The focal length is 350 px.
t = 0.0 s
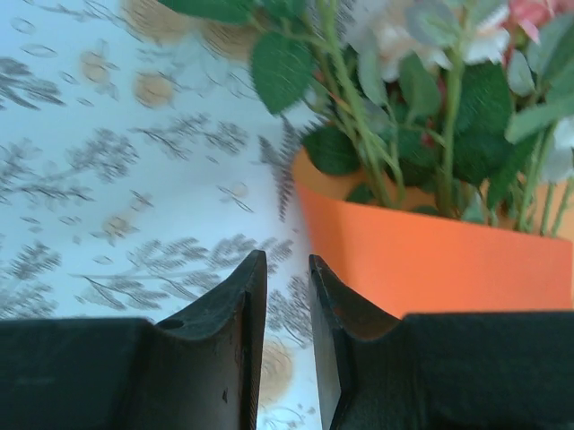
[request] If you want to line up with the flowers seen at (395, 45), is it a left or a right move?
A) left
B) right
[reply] B) right
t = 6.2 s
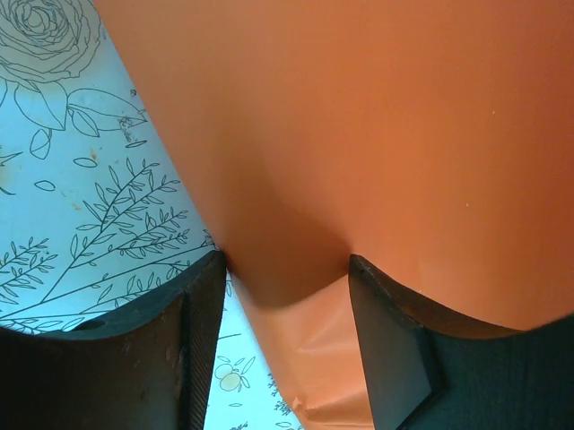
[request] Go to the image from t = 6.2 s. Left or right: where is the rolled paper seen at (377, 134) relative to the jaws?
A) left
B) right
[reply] B) right
